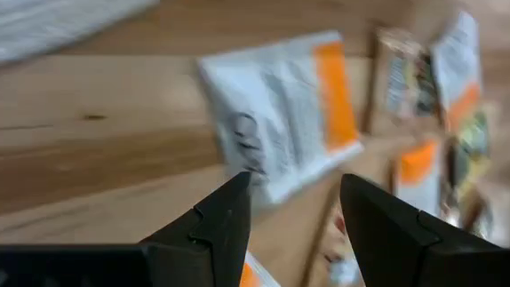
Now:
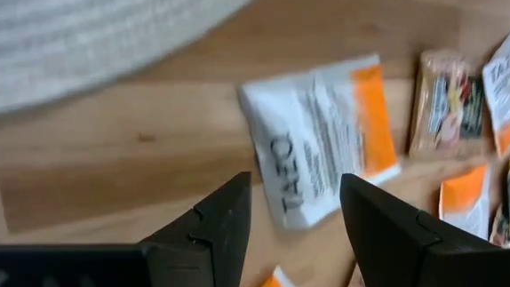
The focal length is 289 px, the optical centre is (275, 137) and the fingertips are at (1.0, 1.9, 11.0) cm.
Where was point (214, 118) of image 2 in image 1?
[170, 95]
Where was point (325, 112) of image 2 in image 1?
[288, 88]
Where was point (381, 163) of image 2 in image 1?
[343, 140]
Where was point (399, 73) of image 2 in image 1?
[357, 51]
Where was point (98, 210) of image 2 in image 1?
[37, 199]
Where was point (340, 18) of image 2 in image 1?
out of view
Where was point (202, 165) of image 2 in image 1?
[158, 146]
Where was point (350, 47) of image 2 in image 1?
[309, 24]
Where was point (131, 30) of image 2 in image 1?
out of view
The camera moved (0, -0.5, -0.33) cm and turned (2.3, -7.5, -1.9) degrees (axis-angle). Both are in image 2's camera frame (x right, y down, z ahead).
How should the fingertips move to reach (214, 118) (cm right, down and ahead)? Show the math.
In image 1: (170, 95)
Lens distortion: small
With the camera's turn undone = (170, 95) rotated by (-2.3, 7.5, 1.9) degrees = (213, 105)
Shift in y = 105 - 118 = -13 px
Pixels from centre = 105 - 137 = -32 px
Depth = (focal length * move down - pixels from centre * move ahead) / shift = (289 * (-0.5) - (-32) * (-0.33)) / (-13) = (-144.5 - 10.56) / (-13) = -155.06 / (-13) = 11.9 cm
Right of the camera = (x - centre x) * depth / focal length = (214 - 275) * 11.9 / 289 = -2.5 cm
Down from the camera = (y - centre y) * depth / focal length = (118 - 137) * 11.9 / 289 = -0.8 cm
From the fingertips = (right, down, depth) - fingertips = (-2.5, -0.8, 11.9) - (1.0, 1.9, 11.0) = (-3.5, -2.7, 0.9) cm
Between the fingers? no
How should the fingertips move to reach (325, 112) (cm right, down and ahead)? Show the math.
In image 1: (288, 88)
Lens distortion: small
With the camera's turn undone = (288, 88) rotated by (-2.3, 7.5, 1.9) degrees = (328, 100)
Shift in y = 100 - 112 = -12 px
Pixels from centre = 100 - 137 = -37 px
Depth = (focal length * move down - pixels from centre * move ahead) / shift = (289 * (-0.5) - (-37) * (-0.33)) / (-12) = (-144.5 - 12.21) / (-12) = -156.71 / (-12) = 13.1 cm
Right of the camera = (x - centre x) * depth / focal length = (325 - 275) * 13.1 / 289 = 2.3 cm
Down from the camera = (y - centre y) * depth / focal length = (112 - 137) * 13.1 / 289 = -1.1 cm
From the fingertips = (right, down, depth) - fingertips = (2.3, -1.1, 13.1) - (1.0, 1.9, 11.0) = (1.3, -3.0, 2.1) cm
Between the fingers? no
